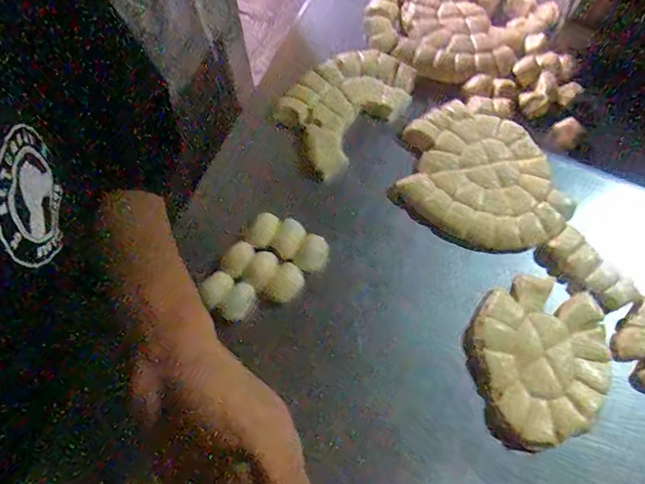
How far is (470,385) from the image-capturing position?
49.7 cm

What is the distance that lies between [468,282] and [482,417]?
0.149 metres

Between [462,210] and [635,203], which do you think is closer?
[462,210]

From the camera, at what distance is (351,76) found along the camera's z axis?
24.13 inches

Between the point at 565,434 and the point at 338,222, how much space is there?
0.339 m

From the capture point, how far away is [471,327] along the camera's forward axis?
20.22 inches

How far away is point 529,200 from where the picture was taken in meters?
0.557

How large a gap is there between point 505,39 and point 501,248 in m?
0.316

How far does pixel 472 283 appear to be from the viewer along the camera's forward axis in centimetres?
52.9

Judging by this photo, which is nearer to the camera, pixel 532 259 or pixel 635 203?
pixel 532 259

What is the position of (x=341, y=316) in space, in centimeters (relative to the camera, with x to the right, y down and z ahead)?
(2.3, 8.8, 52.5)

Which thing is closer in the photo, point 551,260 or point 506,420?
point 506,420

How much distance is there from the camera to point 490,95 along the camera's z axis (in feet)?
1.988

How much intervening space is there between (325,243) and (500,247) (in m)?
0.217

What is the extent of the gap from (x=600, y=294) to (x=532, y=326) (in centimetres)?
9.4

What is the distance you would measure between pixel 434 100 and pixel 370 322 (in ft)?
1.033

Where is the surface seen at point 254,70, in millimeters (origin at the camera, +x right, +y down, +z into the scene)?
(-91, -231, 597)

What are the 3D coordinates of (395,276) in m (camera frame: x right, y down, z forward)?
(0.087, 0.041, 0.533)

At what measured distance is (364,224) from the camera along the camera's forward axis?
558 mm

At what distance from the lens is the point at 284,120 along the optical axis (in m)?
0.583

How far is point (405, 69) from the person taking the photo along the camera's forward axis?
2.062 ft
